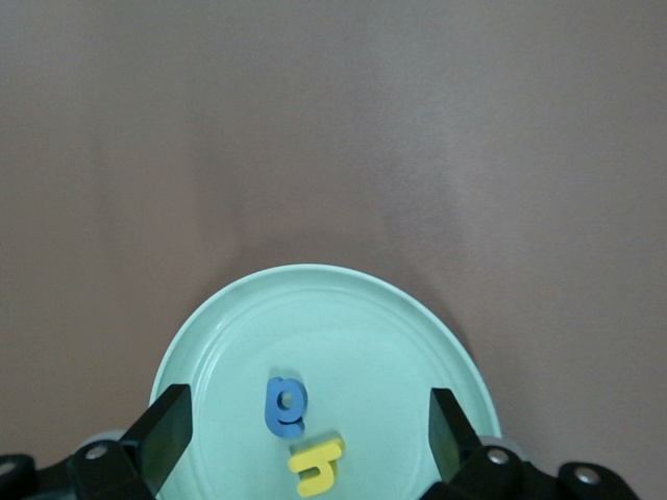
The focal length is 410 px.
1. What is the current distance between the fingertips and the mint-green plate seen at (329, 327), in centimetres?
7.7 centimetres
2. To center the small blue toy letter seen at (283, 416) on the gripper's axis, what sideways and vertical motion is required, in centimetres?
2.1 centimetres to the left; 3.8 centimetres down
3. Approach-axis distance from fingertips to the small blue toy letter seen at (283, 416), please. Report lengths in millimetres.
68 millimetres
